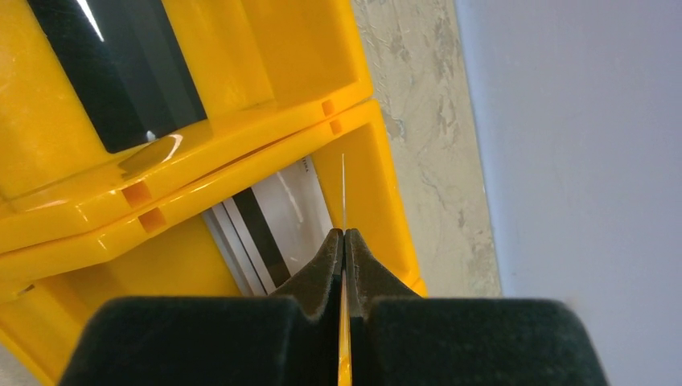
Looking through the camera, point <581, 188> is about 0.417 m away.
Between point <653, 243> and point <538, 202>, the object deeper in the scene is point <538, 202>.
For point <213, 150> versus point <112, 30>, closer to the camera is point <213, 150>.
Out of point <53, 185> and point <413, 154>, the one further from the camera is point <413, 154>.
